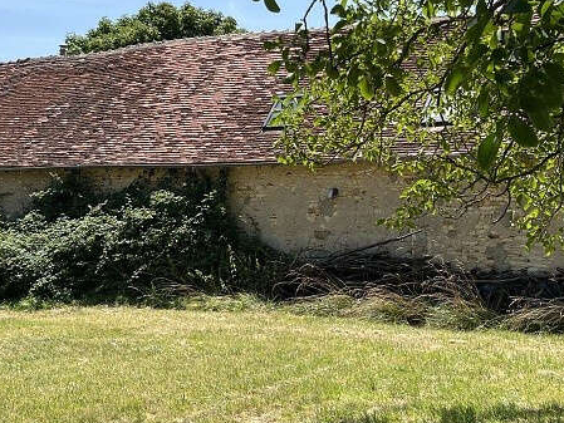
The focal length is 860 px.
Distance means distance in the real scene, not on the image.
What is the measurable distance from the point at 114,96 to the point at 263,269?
689 centimetres

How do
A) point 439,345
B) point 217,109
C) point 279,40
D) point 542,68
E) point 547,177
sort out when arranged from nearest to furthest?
point 542,68
point 279,40
point 547,177
point 439,345
point 217,109

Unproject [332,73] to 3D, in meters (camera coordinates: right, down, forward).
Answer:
(0.25, -0.69, 4.28)

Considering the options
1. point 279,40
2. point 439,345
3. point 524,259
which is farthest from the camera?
point 524,259

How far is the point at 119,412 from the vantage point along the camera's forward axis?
6.65 meters

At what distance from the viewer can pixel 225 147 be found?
663 inches

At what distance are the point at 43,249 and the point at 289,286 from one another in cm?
498

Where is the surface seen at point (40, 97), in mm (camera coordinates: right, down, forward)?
(-6108, -2898, 21480)

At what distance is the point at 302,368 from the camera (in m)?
8.42

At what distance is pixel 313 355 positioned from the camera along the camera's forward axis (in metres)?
9.22

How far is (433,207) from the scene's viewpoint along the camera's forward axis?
7163mm

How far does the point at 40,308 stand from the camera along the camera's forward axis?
15389 millimetres

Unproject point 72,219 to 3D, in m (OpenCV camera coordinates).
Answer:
(-4.30, 0.15, 17.56)

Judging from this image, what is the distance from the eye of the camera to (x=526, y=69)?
2582 mm

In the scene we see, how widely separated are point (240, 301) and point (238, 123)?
446 cm

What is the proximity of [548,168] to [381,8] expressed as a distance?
171 centimetres

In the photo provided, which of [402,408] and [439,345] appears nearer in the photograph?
[402,408]

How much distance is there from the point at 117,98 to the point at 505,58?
716 inches

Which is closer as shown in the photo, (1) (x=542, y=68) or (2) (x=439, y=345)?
(1) (x=542, y=68)

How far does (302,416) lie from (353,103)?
2.35 meters

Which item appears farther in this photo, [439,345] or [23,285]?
[23,285]

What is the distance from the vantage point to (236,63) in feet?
65.1

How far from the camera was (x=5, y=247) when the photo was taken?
55.5ft
